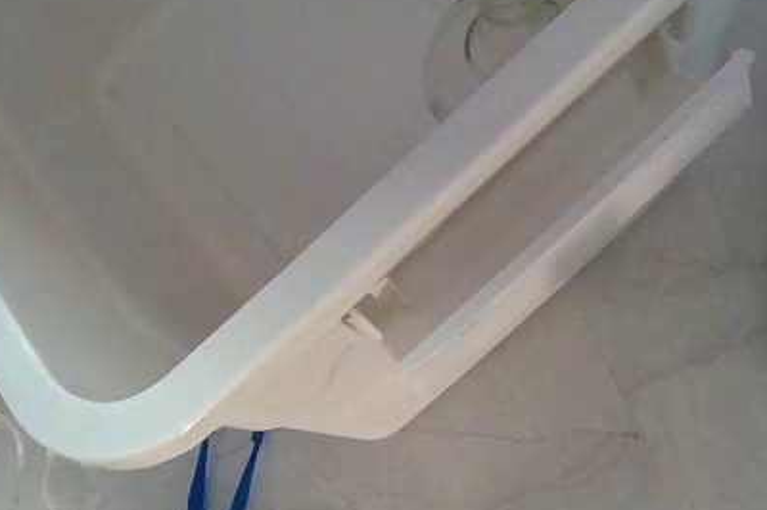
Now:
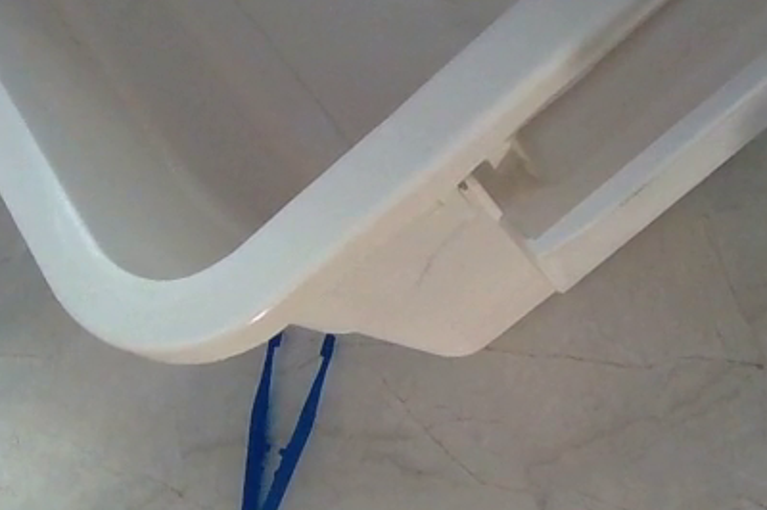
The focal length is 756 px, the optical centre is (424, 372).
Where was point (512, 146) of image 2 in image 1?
[388, 282]
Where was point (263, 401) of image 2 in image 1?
[200, 485]
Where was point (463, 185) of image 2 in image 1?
[347, 316]
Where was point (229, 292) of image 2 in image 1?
[158, 410]
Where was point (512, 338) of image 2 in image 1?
[424, 419]
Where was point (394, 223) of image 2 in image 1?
[288, 352]
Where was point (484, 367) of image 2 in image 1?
[399, 446]
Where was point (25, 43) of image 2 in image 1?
out of view
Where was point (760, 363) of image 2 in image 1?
[635, 433]
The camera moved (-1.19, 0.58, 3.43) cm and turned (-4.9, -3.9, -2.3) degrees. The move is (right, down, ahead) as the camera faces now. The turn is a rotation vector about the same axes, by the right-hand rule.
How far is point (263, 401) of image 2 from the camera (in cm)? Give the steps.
Same point in image 1: (200, 485)
Lens distortion: small
Without the rotation = (200, 485) rotated by (4.9, 3.9, 2.3) degrees = (254, 410)
Shift in x = 254 − 263 = -9 px, too small to triangulate
Depth by eye ≈ 31.3 cm
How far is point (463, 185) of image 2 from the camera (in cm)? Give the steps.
Same point in image 1: (347, 316)
Lens distortion: small
Without the rotation = (347, 316) rotated by (4.9, 3.9, 2.3) degrees = (402, 249)
Shift in y = 249 − 185 = 64 px
Pixels from centre = 249 − 372 = -123 px
Depth = (focal length × move down − pixels from centre × move ahead) / shift = (756 × 0.58 − (-123) × 3.43) / 64 = (438.48 − (-421.89)) / 64 = 860.37 / 64 = 13.4 cm
